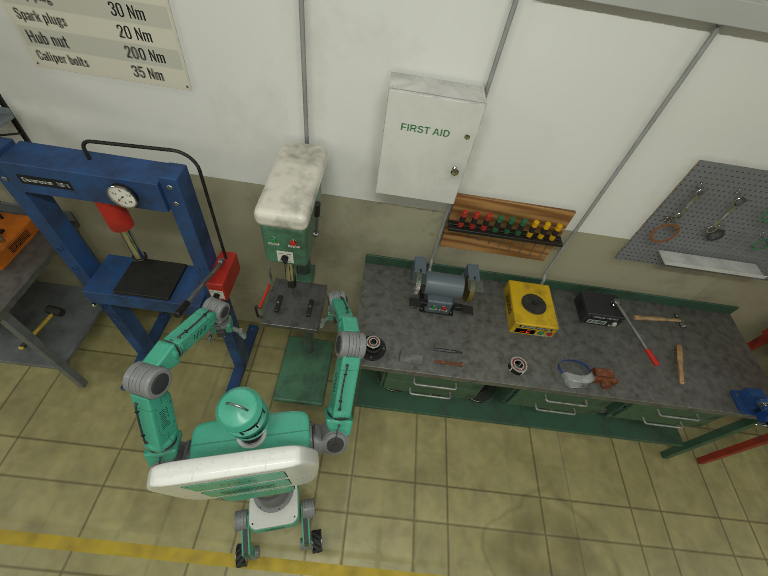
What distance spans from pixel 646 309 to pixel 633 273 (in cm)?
29.4

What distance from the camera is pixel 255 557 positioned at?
2027 millimetres

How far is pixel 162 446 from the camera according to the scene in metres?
1.261

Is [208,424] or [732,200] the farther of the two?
[732,200]

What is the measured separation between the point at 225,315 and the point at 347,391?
0.536m

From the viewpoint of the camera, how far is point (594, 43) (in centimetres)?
134.3

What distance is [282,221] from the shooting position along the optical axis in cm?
141.2

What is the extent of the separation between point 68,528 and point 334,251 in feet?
6.761

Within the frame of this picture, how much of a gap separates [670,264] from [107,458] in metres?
3.320

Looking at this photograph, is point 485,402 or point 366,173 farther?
point 485,402

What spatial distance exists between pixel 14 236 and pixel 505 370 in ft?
8.587

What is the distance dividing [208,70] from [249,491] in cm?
157.4

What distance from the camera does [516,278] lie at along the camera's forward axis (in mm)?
2303

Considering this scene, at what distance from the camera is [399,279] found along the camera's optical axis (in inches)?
88.70

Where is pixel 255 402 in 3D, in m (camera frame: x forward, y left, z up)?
(1.153, 0.384, -0.342)

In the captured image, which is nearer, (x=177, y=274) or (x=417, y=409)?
(x=177, y=274)

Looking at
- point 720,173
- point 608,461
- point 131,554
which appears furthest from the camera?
point 608,461

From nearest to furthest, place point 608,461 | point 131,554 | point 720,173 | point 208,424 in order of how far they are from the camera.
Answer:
point 208,424 < point 720,173 < point 131,554 < point 608,461

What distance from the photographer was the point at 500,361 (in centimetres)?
199.8

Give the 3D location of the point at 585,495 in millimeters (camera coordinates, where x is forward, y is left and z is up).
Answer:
(2485, -1298, -1337)

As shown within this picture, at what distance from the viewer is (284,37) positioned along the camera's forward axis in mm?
1406

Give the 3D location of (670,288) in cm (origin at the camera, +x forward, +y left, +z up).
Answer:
(229.7, -170.6, -0.3)

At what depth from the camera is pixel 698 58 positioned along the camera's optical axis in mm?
1327
